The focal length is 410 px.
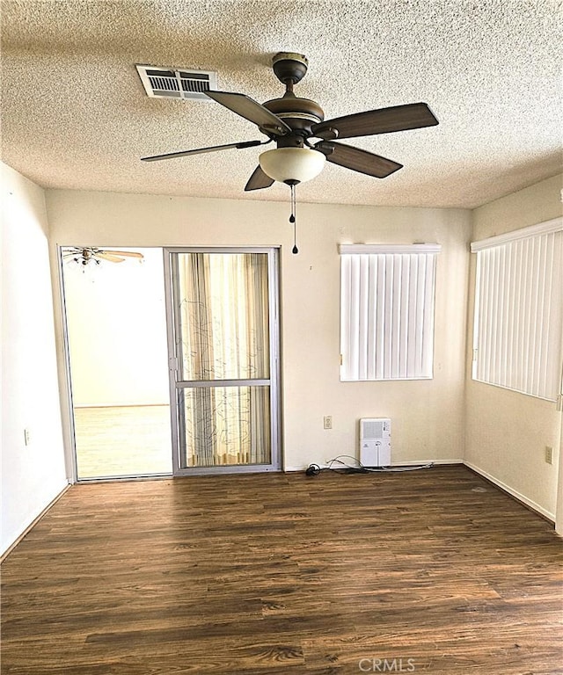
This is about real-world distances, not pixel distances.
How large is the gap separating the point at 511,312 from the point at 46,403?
3.88m

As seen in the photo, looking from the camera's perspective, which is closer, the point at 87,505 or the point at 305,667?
the point at 305,667

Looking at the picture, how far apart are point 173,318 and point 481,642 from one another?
10.3ft

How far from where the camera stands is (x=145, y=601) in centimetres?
221

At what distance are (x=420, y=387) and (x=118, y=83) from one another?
3.42m

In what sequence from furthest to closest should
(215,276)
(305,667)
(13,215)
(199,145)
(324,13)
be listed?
(215,276), (13,215), (199,145), (305,667), (324,13)

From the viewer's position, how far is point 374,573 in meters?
2.40

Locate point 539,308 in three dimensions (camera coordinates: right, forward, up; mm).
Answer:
(1913, 3031, 218)

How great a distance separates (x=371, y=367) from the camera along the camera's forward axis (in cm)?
394

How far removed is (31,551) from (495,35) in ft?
12.0

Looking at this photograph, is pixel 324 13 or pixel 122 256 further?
pixel 122 256

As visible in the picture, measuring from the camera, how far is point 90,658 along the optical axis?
6.08 feet

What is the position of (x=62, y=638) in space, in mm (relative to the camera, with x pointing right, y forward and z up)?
(-1054, 1972, -1452)

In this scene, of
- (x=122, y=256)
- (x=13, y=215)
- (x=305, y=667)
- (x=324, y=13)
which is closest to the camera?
(x=324, y=13)

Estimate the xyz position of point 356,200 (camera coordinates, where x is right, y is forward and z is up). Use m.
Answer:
(0.67, 3.65, 1.22)

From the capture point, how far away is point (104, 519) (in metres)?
3.08

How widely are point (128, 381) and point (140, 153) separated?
470cm

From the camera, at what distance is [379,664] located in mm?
1800

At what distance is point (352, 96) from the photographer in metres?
1.89

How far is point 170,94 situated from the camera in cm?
183

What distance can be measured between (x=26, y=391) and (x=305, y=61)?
9.37 feet

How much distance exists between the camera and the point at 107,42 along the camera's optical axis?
1506 mm

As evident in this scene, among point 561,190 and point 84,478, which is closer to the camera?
point 561,190
